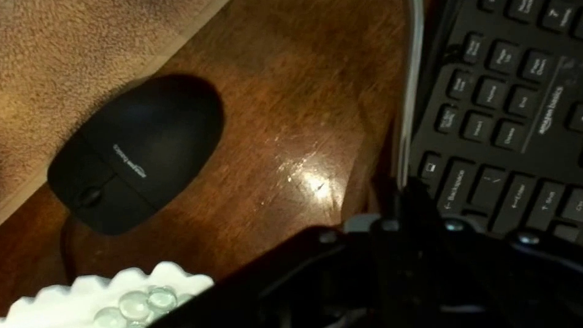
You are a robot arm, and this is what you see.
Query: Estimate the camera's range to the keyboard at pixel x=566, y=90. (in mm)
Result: 236
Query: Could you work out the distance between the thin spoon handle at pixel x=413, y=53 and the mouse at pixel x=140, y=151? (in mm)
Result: 154
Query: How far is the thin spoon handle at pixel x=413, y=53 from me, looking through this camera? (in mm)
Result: 159
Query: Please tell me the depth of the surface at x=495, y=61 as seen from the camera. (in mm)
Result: 228
